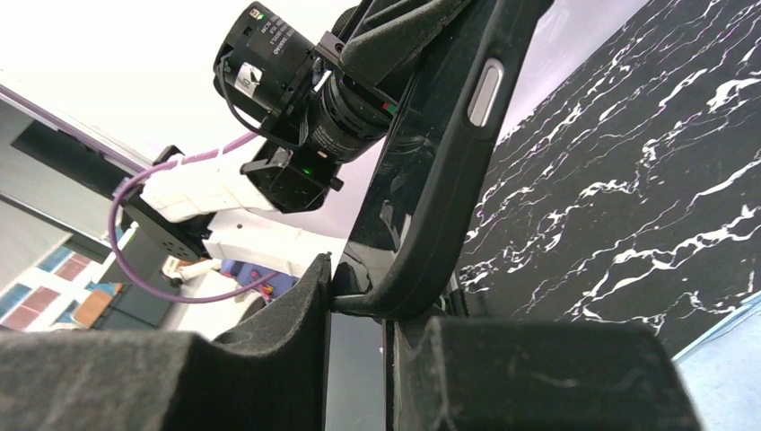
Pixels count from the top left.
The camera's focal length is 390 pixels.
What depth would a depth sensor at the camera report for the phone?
89 mm.
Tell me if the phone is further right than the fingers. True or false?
True.
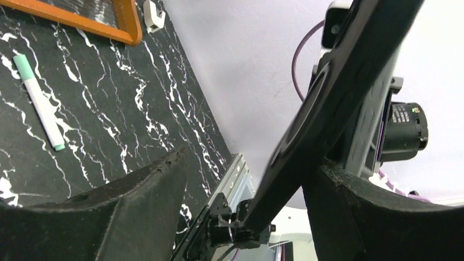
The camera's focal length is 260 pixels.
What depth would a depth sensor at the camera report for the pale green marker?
312 mm.
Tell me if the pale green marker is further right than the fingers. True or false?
False.
